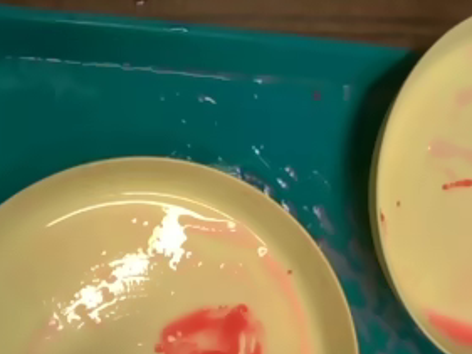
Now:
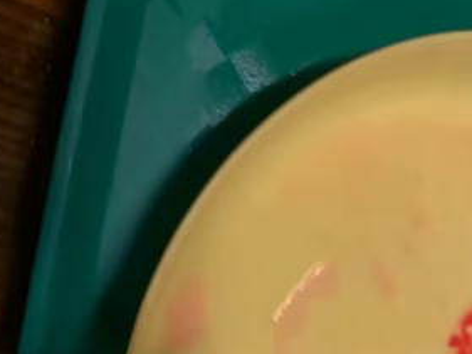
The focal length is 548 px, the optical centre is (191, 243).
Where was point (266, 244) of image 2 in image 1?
[2, 313]
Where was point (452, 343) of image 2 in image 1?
[158, 350]
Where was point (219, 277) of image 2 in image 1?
out of view
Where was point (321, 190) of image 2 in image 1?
[31, 273]
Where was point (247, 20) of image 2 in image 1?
out of view
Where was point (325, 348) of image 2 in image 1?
out of view
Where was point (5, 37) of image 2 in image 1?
out of view
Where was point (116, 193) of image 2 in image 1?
out of view
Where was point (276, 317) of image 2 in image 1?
out of view
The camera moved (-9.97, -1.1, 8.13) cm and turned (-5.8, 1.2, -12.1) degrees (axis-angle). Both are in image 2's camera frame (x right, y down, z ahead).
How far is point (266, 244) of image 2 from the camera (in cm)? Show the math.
In image 1: (2, 313)
Lens distortion: small
Corrected for the turn = (2, 313) rotated by (5.8, -1.2, 12.1) degrees = (-15, 215)
Disparity in x = -15 - 266 = -281 px
Pixels from centre = -15 - 191 = -206 px
Depth = (focal length * move right - pixels from centre * move ahead) / disparity = (548 * (-9.97) - (-206) * 8.13) / (-281) = (-5463.56 - (-1674.78)) / (-281) = -3788.78 / (-281) = 13.5 cm
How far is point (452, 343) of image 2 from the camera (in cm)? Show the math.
In image 1: (158, 350)
Lens distortion: small
Corrected for the turn = (158, 350) rotated by (5.8, -1.2, 12.1) degrees = (131, 284)
Disparity in x = 131 - 452 = -321 px
Pixels from centre = 131 - 191 = -60 px
Depth = (focal length * move right - pixels from centre * move ahead) / disparity = (548 * (-9.97) - (-60) * 8.13) / (-321) = (-5463.56 - (-487.8)) / (-321) = -4975.76 / (-321) = 15.5 cm
